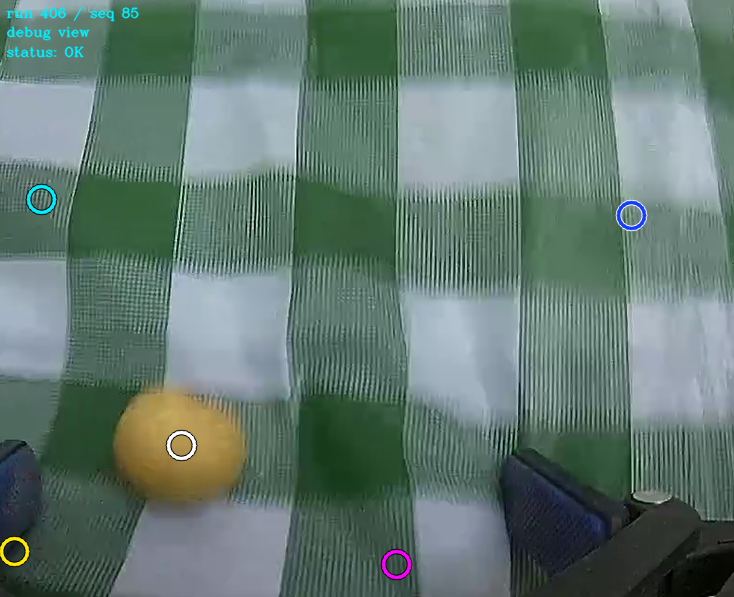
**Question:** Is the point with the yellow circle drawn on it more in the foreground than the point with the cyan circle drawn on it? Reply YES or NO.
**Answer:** YES

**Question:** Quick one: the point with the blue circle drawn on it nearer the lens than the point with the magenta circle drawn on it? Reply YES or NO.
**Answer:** NO

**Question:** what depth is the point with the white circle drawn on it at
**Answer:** approximately 5.4 inches

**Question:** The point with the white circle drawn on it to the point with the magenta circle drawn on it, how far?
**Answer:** approximately 1.9 inches

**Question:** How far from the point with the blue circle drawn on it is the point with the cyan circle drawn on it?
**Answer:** approximately 6.1 inches

